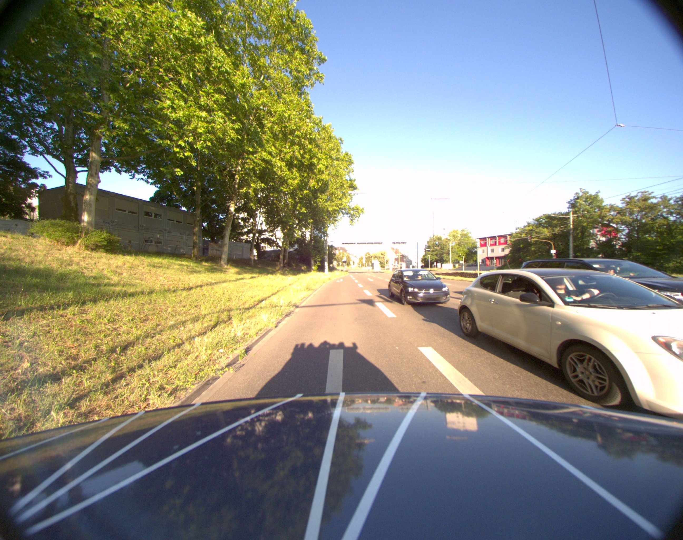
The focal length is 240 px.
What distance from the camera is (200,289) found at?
432 inches

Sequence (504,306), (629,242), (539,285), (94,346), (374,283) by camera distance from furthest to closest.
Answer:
(629,242) > (374,283) > (94,346) > (504,306) > (539,285)

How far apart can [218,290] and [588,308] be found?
1274 centimetres

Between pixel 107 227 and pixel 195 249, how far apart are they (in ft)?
23.9

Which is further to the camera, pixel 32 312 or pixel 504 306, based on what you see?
pixel 32 312

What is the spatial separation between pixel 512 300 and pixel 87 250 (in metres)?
15.9

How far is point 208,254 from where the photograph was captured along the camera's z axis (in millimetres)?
31915

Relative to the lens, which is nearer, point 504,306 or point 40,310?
point 504,306

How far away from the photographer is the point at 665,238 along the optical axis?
3080 centimetres

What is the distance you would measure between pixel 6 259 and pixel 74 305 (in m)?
4.33

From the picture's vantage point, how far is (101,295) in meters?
6.70

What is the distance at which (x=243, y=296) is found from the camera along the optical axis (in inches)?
465

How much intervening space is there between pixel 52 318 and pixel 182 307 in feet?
9.49

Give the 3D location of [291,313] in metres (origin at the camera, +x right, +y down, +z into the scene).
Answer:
(-1.67, 1.31, 7.82)

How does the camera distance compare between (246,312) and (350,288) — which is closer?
(246,312)

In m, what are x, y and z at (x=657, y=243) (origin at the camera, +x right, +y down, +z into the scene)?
(41.27, -3.77, 31.46)

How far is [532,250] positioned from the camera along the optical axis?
166 feet

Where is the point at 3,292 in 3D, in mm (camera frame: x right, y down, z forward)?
(-7650, 447, 5405)

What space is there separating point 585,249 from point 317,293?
53.6 m

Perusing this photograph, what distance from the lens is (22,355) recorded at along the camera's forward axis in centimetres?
370

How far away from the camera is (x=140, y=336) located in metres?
5.16

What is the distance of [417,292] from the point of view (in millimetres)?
8867

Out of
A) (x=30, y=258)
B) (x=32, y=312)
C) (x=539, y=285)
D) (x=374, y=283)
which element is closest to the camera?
(x=539, y=285)
